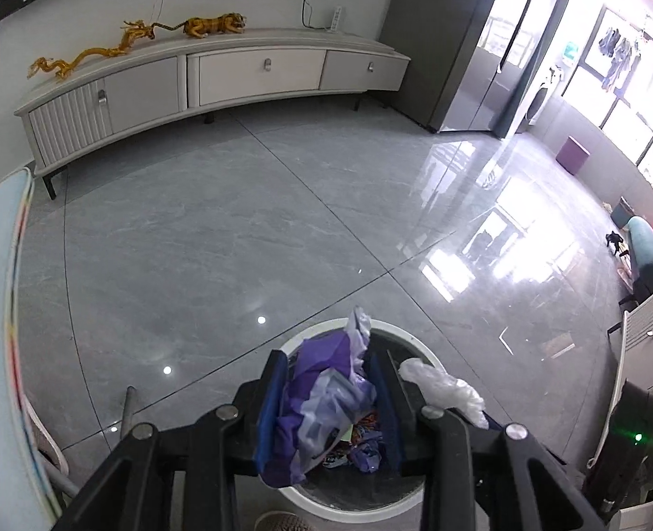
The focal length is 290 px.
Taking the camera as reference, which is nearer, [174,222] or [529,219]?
[174,222]

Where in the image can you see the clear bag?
(442, 391)

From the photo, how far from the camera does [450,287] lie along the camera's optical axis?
796 mm

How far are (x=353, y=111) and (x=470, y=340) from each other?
1.296 meters

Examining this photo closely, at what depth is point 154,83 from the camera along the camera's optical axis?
71.5cm

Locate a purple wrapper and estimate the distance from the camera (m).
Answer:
(322,408), 0.088 m

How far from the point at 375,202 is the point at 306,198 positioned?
0.780ft

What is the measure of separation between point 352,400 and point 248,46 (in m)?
1.180

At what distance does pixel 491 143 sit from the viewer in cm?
174.5

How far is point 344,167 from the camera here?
41.12 inches

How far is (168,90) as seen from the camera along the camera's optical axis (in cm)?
77.3

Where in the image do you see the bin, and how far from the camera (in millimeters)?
(334, 502), 239 millimeters

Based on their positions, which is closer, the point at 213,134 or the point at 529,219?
the point at 213,134

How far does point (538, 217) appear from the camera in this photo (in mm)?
1256

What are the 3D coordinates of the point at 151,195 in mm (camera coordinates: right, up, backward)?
(-554, 229, -780)

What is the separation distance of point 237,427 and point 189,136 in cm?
122.8

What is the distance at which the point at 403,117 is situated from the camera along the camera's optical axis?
1540 millimetres

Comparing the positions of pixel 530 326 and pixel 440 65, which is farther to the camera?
pixel 440 65

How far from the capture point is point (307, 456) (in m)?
0.082

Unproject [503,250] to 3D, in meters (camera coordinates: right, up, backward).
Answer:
(0.695, 0.069, -0.981)
